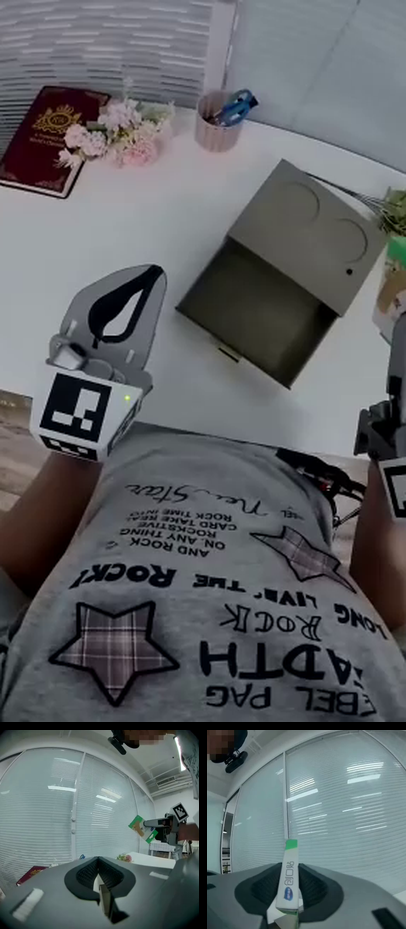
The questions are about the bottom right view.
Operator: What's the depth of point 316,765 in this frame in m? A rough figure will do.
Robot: 0.58m
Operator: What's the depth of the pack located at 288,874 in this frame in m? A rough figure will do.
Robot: 0.10m
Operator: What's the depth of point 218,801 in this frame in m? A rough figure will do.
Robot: 1.19m
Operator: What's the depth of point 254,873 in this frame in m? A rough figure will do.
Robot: 0.06m
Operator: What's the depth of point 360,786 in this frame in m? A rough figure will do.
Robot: 0.45m
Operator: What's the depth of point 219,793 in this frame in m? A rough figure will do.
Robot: 1.23m
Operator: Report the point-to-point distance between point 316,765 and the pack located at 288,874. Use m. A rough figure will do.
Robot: 0.81m
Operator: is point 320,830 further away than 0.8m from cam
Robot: No
